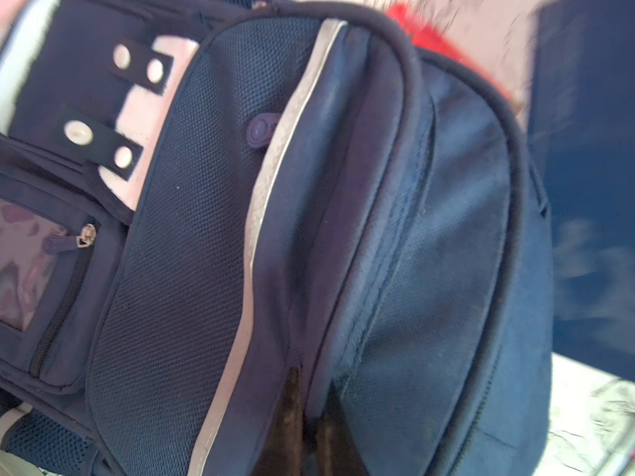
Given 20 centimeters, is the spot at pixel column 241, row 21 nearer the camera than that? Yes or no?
Yes.
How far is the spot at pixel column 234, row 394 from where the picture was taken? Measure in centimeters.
11.7 centimeters.
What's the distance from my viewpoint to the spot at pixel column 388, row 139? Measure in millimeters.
72 millimeters.
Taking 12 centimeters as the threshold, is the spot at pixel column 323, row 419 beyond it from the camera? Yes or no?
No.
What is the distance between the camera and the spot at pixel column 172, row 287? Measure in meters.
0.141 meters.
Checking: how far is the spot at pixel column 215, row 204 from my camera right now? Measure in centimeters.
13.2 centimeters.
